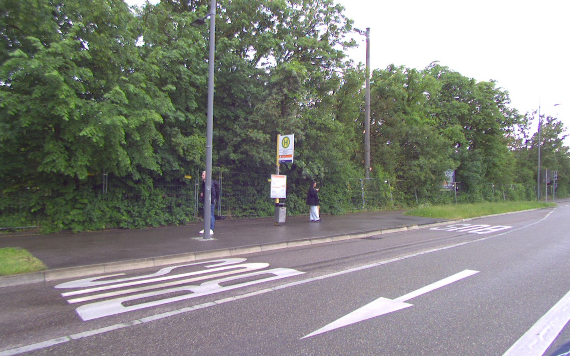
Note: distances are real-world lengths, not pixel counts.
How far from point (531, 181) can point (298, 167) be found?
43.6 metres

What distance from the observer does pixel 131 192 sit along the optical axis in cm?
1238

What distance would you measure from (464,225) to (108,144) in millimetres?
14846

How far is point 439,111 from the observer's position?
35776 mm

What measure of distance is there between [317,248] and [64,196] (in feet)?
25.7

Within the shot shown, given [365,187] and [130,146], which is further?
[365,187]

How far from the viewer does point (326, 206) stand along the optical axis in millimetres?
19179

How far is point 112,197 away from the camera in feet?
38.3

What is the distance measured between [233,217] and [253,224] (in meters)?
2.19

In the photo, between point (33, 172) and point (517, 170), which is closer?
point (33, 172)

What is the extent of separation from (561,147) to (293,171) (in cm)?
6068

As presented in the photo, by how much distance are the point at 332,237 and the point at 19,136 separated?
9403 millimetres

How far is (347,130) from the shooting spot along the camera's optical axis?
22.2 meters

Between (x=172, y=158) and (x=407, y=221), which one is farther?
(x=407, y=221)

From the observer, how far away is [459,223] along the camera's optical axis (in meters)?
17.8

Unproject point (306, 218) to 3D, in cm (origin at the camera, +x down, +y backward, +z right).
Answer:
(178, -1640, 95)

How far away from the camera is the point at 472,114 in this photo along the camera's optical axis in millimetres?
35876

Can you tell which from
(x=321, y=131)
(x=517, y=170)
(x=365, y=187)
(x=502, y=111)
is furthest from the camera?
(x=517, y=170)

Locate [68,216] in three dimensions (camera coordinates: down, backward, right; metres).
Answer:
(1.11, -10.28, -6.45)

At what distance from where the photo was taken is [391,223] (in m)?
15.2

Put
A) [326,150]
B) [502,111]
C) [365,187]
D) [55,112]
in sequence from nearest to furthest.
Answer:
[55,112]
[326,150]
[365,187]
[502,111]

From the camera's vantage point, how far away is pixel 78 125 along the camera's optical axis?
9248 millimetres

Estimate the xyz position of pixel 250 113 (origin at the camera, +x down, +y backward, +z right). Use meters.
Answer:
(-2.94, -16.97, -1.64)
